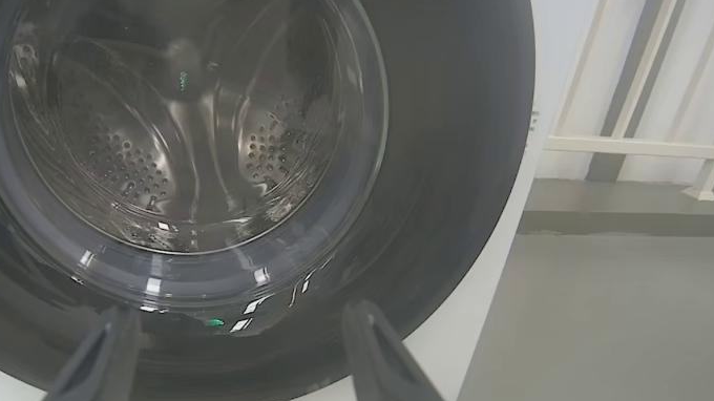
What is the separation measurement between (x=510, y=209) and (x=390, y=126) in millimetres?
149

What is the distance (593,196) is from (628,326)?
511 mm

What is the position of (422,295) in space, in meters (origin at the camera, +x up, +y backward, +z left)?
(-0.074, -0.419, -0.050)

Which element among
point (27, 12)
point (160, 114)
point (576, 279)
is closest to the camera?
point (27, 12)

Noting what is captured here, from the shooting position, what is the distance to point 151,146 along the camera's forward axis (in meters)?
0.388

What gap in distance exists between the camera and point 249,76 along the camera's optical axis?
15.13 inches

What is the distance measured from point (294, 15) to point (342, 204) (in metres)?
0.151

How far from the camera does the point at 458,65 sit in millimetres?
349

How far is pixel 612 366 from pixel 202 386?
76.4cm

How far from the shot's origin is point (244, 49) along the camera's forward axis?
0.373m

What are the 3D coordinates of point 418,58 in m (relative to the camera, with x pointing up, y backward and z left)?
(0.091, -0.349, -0.038)

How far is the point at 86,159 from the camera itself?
1.217 feet

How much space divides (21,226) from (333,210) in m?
0.245

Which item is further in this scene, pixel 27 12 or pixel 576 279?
pixel 576 279

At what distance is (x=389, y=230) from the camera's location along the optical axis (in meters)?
0.405

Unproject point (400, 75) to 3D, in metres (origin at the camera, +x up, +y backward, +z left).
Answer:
(0.083, -0.358, -0.028)

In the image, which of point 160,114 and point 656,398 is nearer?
point 160,114

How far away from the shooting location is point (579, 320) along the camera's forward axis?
104.7 cm

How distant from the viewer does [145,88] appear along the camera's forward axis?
1.203 feet

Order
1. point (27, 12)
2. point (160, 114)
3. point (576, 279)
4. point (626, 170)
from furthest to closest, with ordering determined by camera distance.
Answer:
point (626, 170)
point (576, 279)
point (160, 114)
point (27, 12)

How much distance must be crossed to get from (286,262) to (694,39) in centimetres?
129.6

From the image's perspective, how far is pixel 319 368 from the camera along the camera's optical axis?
0.425 m

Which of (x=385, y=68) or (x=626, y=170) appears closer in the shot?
(x=385, y=68)
